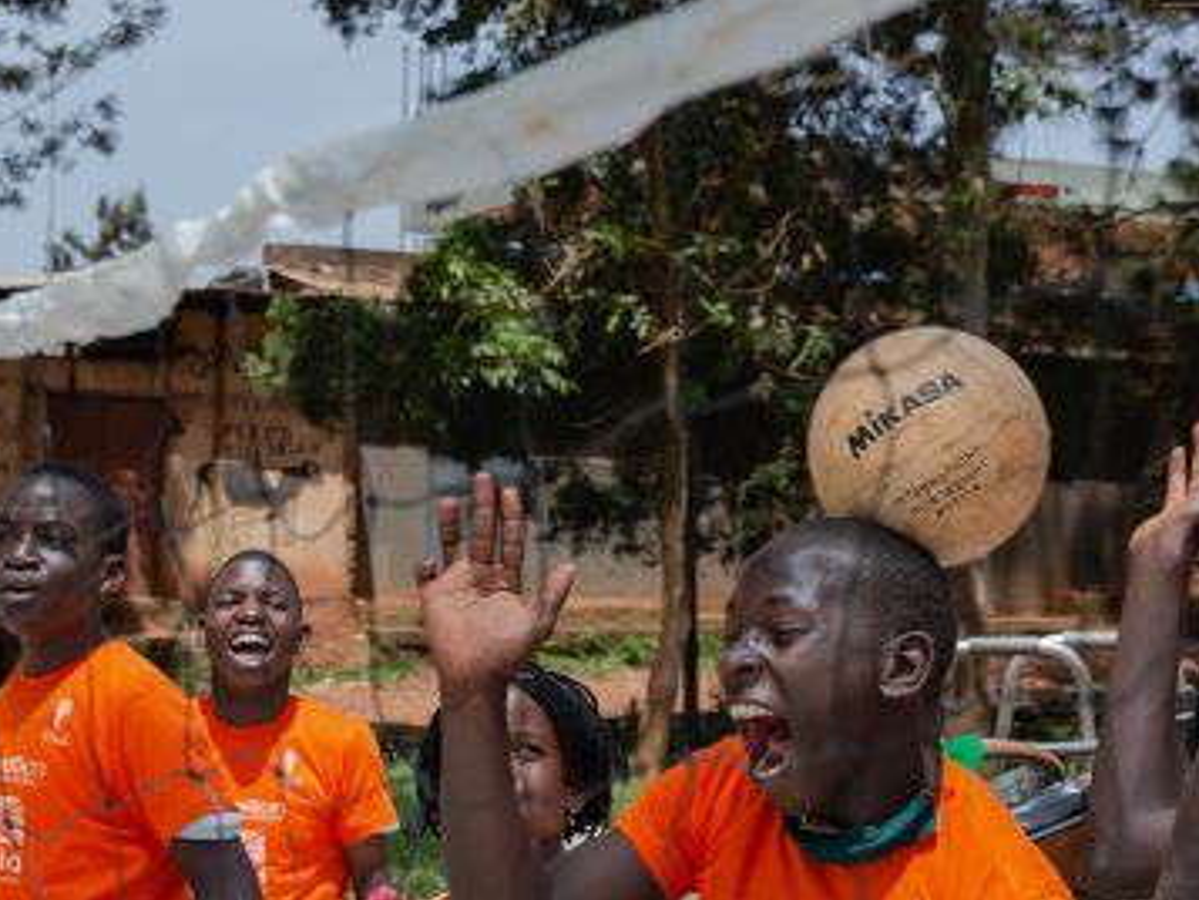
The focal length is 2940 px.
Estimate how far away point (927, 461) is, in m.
3.568
